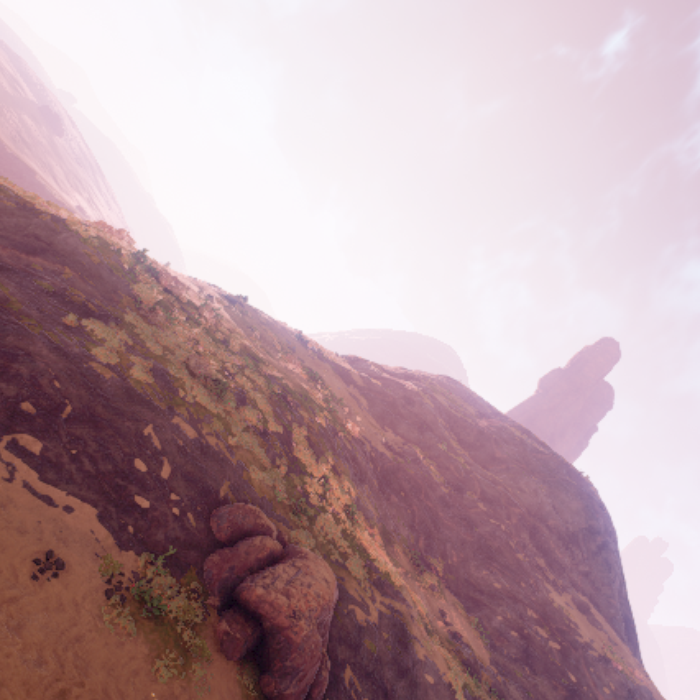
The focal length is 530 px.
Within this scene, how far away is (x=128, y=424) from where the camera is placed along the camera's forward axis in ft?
49.6

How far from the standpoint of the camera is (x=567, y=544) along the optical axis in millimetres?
41015

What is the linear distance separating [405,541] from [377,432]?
851cm

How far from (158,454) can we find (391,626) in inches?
411

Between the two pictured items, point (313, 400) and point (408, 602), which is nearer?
point (408, 602)

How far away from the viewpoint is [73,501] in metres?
12.4

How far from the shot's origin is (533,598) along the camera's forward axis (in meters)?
31.1

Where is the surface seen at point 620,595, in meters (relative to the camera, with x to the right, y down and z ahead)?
(22.87, 20.92, 42.50)

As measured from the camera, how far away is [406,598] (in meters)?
20.4

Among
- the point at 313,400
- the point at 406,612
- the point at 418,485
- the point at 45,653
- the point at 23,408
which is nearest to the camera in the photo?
the point at 45,653

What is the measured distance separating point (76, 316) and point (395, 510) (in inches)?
788

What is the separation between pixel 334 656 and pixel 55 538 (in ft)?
29.5

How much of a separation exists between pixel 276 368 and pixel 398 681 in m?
15.8

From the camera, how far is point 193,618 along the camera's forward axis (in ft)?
40.7

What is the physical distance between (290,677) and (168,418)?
834 centimetres

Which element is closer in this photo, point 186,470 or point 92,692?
point 92,692

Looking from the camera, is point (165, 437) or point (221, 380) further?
point (221, 380)

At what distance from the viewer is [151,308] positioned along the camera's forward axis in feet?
68.3

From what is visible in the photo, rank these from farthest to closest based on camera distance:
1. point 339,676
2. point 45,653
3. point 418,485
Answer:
1. point 418,485
2. point 339,676
3. point 45,653

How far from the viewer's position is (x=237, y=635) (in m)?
12.8

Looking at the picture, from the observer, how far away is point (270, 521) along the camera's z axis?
53.0 ft

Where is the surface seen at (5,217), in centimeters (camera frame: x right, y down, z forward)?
(-1211, -454, 1917)

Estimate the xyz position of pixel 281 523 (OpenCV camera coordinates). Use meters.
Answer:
(-2.36, 6.07, 17.77)
